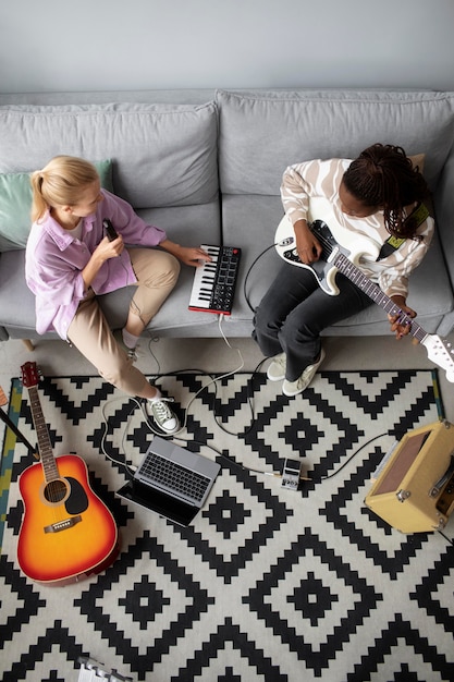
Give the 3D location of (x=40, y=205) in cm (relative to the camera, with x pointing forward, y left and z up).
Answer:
(177, 58, 42)

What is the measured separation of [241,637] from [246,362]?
1.08m

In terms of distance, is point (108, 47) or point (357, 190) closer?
point (357, 190)

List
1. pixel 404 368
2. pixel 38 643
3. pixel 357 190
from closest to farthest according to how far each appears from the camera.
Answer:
pixel 357 190 < pixel 38 643 < pixel 404 368

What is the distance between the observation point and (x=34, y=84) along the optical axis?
235 cm

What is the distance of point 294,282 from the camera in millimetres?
2154

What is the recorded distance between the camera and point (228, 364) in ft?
8.27

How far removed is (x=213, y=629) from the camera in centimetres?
212

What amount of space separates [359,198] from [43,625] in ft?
6.17

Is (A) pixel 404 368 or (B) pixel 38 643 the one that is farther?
(A) pixel 404 368

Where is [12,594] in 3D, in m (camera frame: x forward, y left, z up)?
(2.16, 0.81, -0.95)

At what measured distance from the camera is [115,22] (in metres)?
2.13

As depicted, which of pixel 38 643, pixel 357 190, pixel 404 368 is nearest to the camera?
pixel 357 190

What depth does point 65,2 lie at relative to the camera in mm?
2062

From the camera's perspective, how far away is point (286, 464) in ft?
7.57

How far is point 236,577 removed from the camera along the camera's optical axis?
2180 millimetres

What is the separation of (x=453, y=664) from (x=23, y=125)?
249 centimetres

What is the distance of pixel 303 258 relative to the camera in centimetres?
204

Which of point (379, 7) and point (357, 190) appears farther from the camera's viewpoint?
point (379, 7)

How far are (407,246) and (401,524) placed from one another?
3.39 feet

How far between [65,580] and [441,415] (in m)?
1.62

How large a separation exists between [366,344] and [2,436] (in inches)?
63.6

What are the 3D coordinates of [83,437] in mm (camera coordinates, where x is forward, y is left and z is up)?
(2398, 603, -404)
